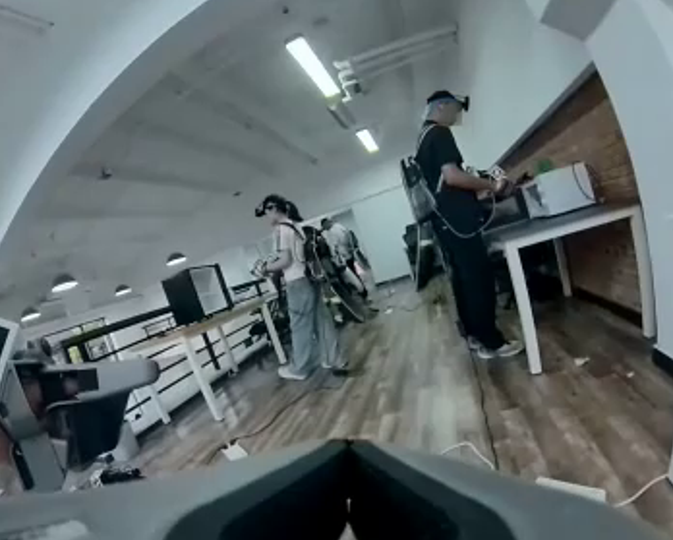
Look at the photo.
The spot at pixel [153, 405] vs the spot at pixel [523, 304], which is nearer the lens?
a. the spot at pixel [153, 405]
b. the spot at pixel [523, 304]
b

The spot at pixel [221, 384] vs the spot at pixel [557, 70], which is nearer the lens?
a. the spot at pixel [221, 384]
b. the spot at pixel [557, 70]
b

The spot at pixel [449, 444] vs the spot at pixel [409, 93], which is nearer the lens?
a. the spot at pixel [449, 444]
b. the spot at pixel [409, 93]
a

Calculate the distance from the spot at pixel [153, 405] to the spot at pixel [409, 93].
a. 552 centimeters
b. 317 centimeters
c. 1678 centimeters
d. 963 centimeters
a

Please tell me the depth of the spot at pixel [544, 254] as seen from the camera.
a. 246 centimeters
b. 523 centimeters
a

Let me check the distance from the spot at pixel [544, 254] to the spot at pixel [221, 384].
a. 371 centimeters
b. 170 centimeters
a

